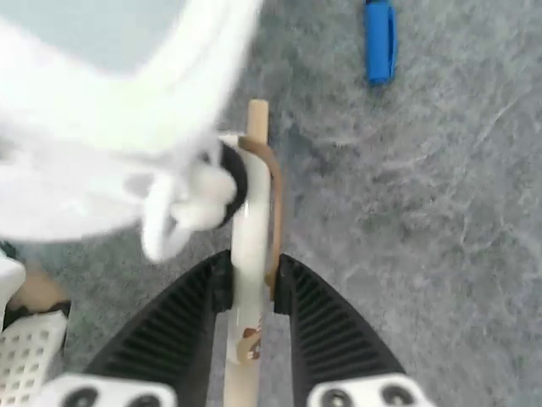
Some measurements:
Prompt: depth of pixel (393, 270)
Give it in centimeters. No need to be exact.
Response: About 25 cm.

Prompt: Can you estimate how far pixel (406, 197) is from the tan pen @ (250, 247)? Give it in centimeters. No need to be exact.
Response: About 15 cm.

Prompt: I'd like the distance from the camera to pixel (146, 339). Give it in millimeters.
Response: About 90 mm.

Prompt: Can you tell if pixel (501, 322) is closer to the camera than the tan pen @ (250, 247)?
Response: No.

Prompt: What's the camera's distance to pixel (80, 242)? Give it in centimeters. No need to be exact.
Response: About 25 cm.

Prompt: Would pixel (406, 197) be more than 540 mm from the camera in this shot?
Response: No.

